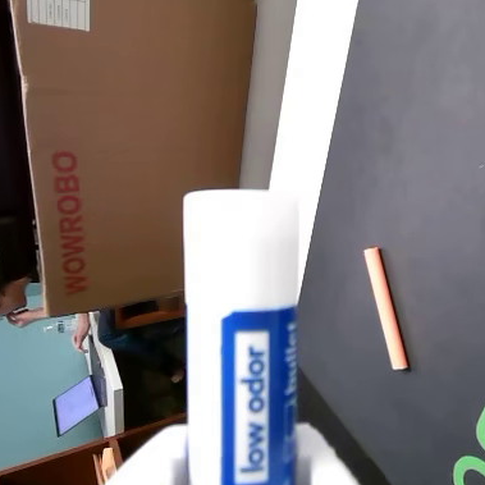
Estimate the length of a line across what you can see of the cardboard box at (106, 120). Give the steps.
Real size ~ 22.0 cm
Opposite edges: (24, 120), (243, 120)
Size in pixels = 243 - 24 = 219 px
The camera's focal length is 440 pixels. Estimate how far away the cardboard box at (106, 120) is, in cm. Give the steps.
Depth = focal length * real size / size in pixels = 440 * 22.0 / 219 = 44.2 cm
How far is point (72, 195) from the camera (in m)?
0.458
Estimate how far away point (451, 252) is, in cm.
25.5
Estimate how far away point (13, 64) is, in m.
0.451
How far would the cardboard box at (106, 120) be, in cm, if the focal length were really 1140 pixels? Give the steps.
Depth = focal length * real size / size in pixels = 1140 * 22.0 / 219 = 114.5 cm
